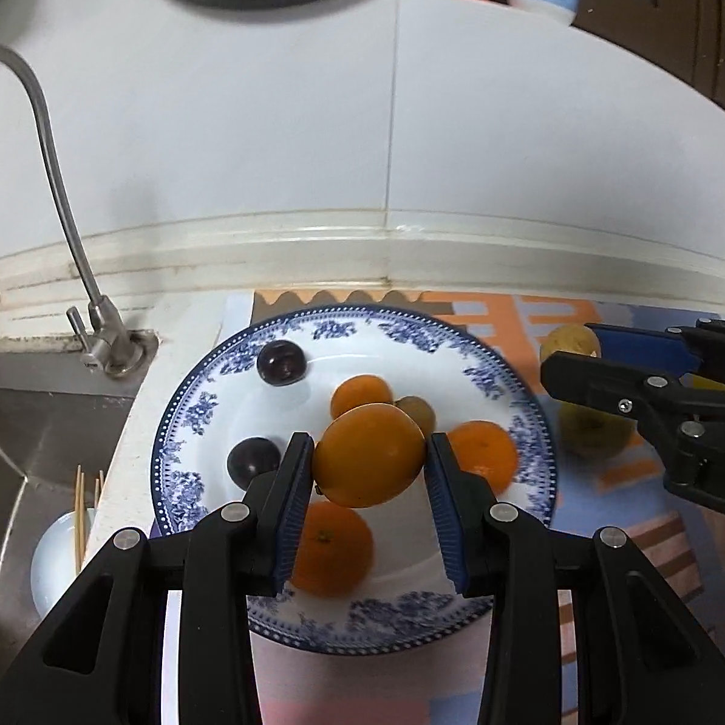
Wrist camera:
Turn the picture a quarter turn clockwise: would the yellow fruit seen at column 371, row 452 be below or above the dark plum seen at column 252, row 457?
below
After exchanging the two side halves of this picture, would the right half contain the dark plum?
yes
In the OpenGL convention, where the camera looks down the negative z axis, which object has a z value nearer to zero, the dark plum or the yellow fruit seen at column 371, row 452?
the yellow fruit
